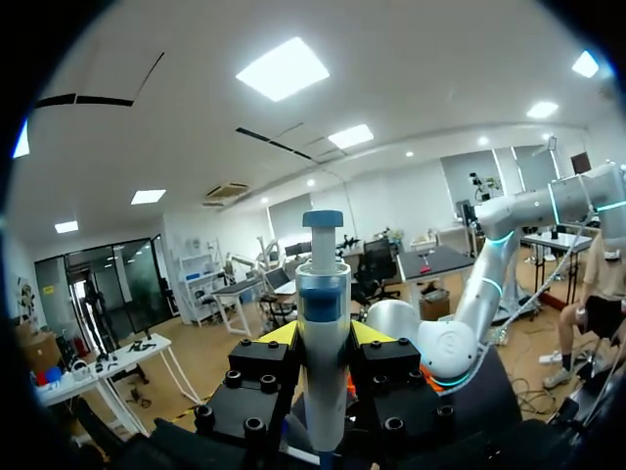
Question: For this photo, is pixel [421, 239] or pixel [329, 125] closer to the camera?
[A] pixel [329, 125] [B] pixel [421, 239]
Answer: [A] pixel [329, 125]

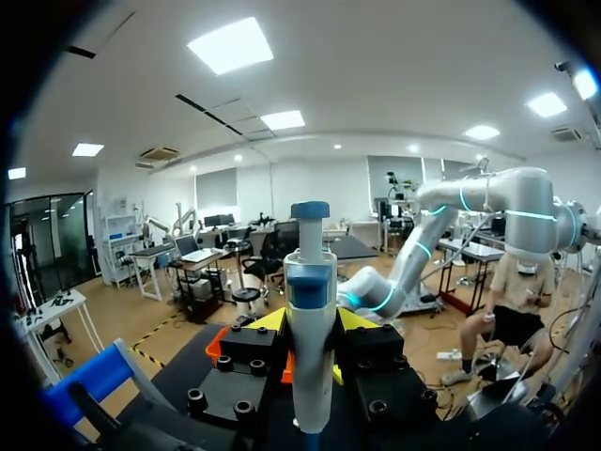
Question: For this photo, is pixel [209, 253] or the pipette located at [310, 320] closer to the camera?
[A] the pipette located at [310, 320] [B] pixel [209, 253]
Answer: [A] the pipette located at [310, 320]

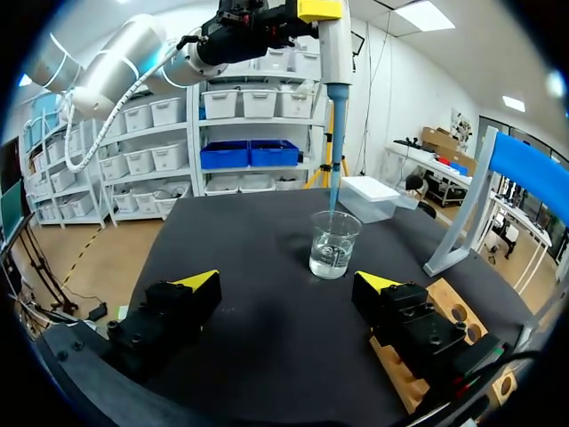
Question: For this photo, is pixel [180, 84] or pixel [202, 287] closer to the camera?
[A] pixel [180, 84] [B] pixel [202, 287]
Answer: [B] pixel [202, 287]

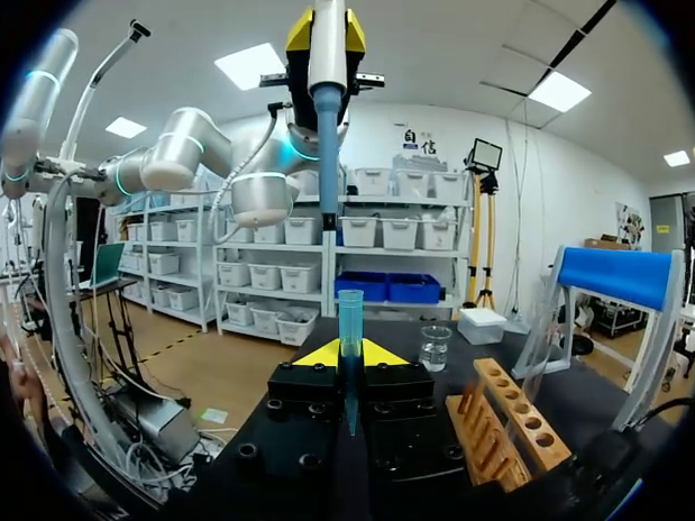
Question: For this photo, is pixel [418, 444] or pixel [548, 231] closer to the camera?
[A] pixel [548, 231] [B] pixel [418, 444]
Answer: [B] pixel [418, 444]

